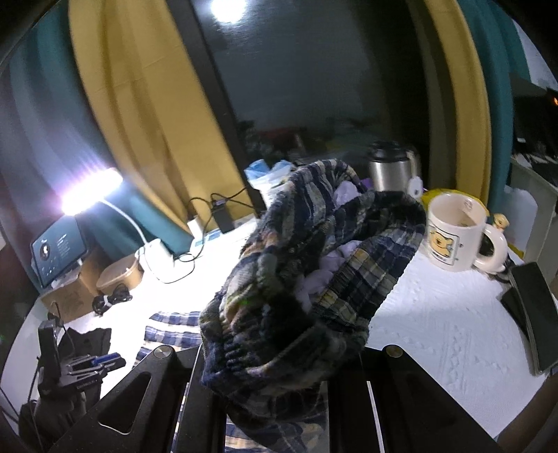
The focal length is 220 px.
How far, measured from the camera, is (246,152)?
0.492 metres

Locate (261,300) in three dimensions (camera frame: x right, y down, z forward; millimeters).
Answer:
(-5, 19, 62)

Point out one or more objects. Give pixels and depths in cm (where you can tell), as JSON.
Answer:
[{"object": "dark phone", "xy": [533, 307]}, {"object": "white mug", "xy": [457, 233], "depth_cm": 21.4}]

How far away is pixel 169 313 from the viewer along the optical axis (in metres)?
0.366

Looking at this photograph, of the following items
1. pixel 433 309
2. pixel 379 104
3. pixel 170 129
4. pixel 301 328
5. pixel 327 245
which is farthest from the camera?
pixel 379 104

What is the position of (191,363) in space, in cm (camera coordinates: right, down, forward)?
(-3.6, 5.2, 7.2)

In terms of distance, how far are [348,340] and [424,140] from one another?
2.293 ft

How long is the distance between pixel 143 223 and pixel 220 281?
27.4 centimetres

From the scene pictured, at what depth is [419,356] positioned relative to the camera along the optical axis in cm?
17.4

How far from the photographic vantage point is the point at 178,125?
0.398 metres

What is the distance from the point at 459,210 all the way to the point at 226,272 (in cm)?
45.9

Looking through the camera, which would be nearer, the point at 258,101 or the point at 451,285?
the point at 451,285

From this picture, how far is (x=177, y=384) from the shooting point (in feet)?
0.198

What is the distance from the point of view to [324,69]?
40.8 cm

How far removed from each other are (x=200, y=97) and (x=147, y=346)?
1.661 feet

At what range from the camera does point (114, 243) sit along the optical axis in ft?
1.710

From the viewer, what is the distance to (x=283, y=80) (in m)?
0.420

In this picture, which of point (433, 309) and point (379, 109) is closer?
point (433, 309)
